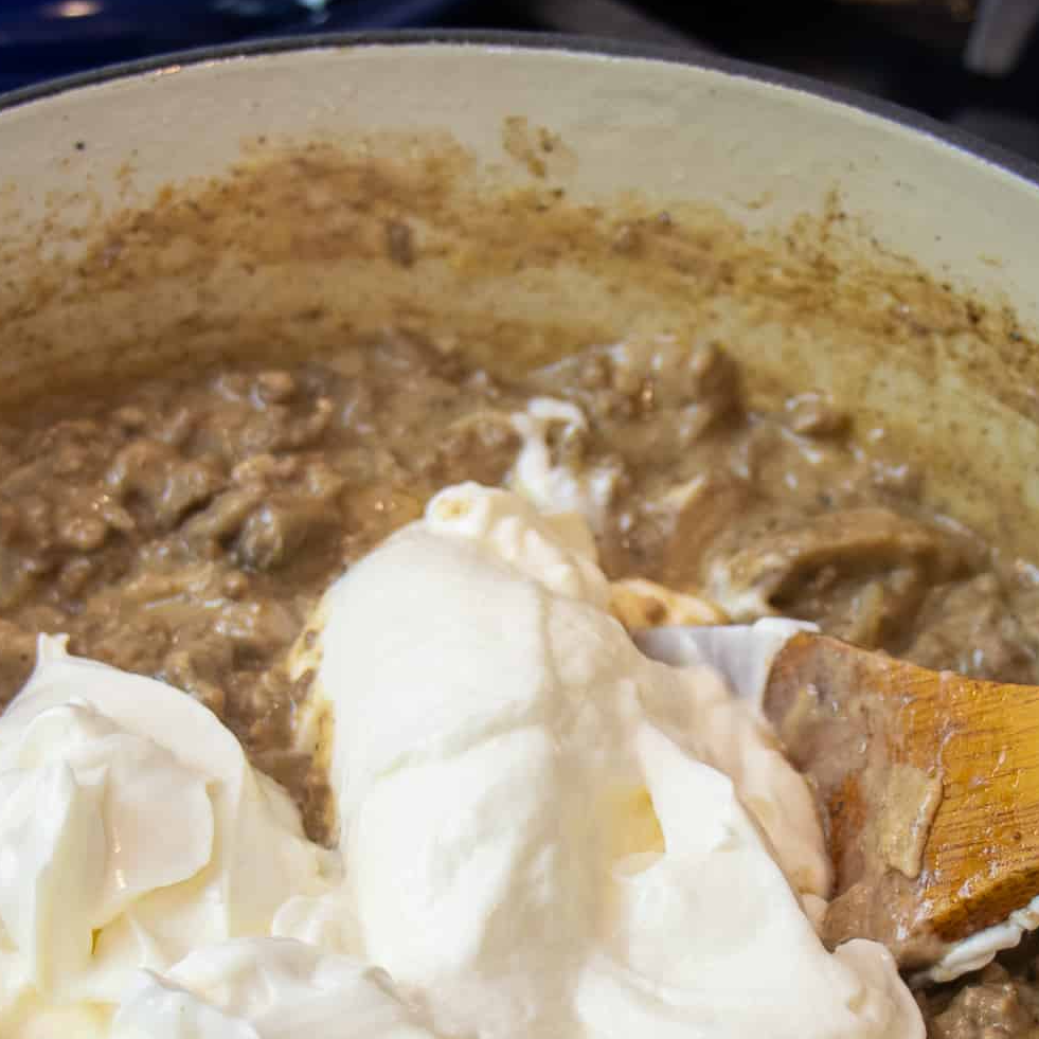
Input: Need to know how long the sliced mushroom at (837, 552) is before moving on. In meters, please.
Output: 0.038 m
Input: depth of the sliced mushroom at (837, 552)
In meters, please.
Output: 0.501 m
